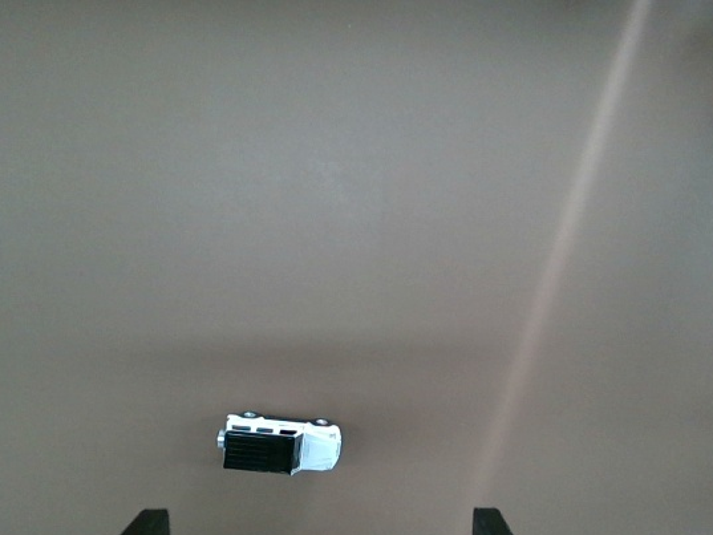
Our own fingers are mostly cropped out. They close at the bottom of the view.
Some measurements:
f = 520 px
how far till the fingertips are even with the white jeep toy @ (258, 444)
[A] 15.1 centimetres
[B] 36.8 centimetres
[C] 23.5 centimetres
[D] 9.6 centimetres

[B] 36.8 centimetres

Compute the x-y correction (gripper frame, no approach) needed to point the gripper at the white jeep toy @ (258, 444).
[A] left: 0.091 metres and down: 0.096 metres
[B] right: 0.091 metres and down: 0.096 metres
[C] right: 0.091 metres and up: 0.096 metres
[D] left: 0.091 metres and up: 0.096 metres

[A] left: 0.091 metres and down: 0.096 metres

